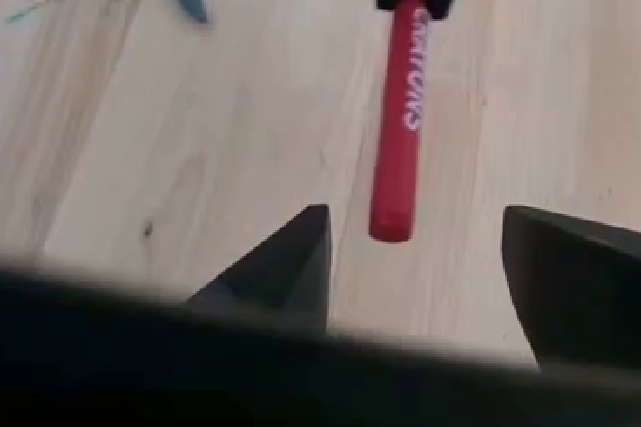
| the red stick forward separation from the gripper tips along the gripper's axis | 10 mm |
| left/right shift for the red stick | left: 3 mm |
